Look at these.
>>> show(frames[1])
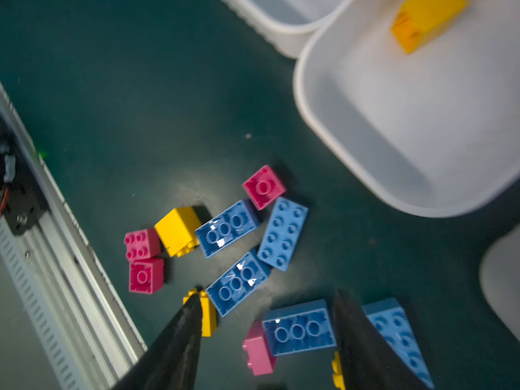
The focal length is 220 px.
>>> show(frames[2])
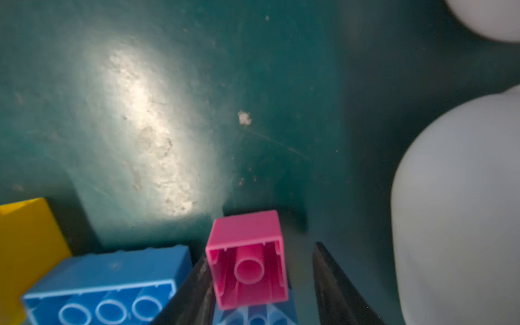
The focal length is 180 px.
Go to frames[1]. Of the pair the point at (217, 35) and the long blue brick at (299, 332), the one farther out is the point at (217, 35).
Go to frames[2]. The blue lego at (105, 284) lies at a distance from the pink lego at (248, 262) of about 2.4 inches.
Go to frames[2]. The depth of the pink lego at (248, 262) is 3.5 inches.
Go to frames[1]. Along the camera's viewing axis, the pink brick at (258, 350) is 8.6 inches out.
